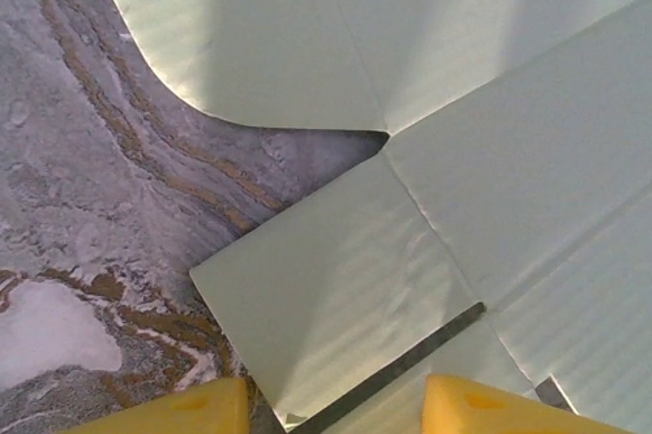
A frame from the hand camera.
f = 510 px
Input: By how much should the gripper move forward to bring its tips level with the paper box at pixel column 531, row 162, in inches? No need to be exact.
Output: 2 inches
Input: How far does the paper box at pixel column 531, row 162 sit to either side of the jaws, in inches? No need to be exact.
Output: right: 2 inches
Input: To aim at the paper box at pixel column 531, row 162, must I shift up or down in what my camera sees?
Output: up
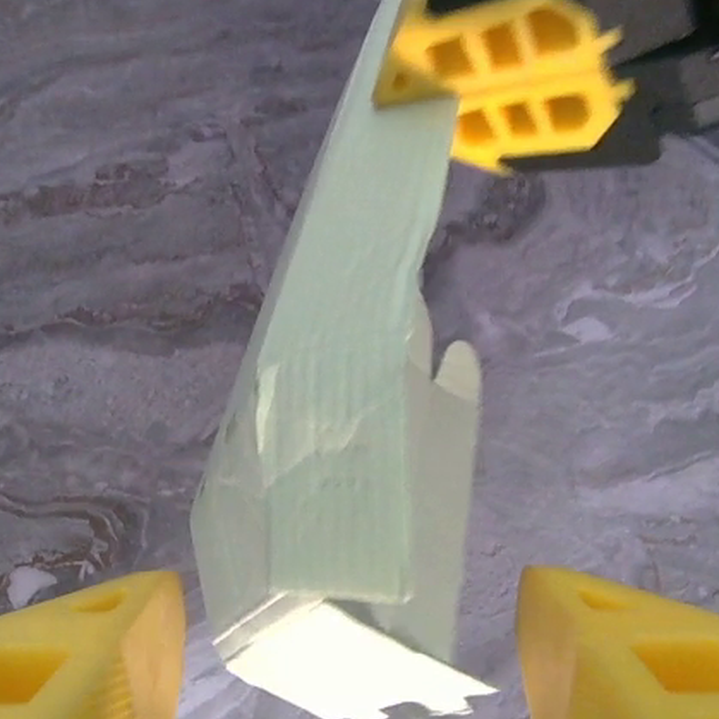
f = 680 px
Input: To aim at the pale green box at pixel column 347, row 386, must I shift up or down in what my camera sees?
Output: up
